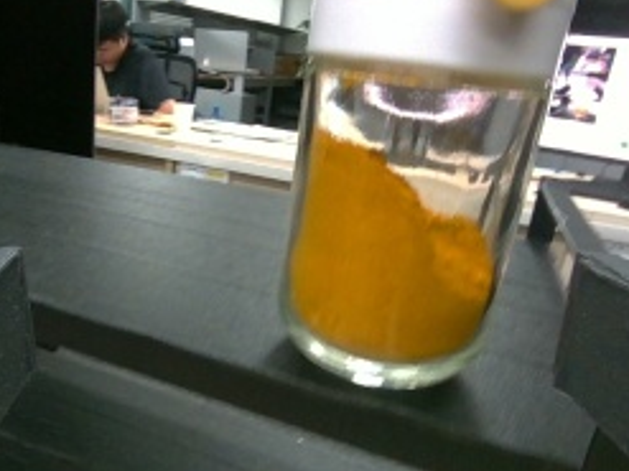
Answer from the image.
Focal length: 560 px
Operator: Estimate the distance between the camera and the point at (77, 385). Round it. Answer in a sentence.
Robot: The depth is 0.39 m.
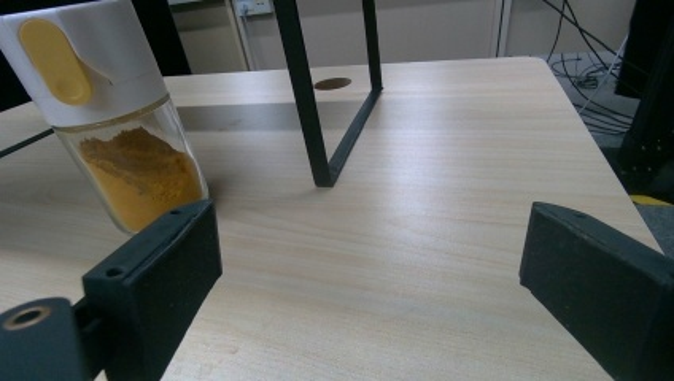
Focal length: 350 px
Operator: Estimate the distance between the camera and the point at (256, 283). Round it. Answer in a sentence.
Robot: The depth is 0.22 m.
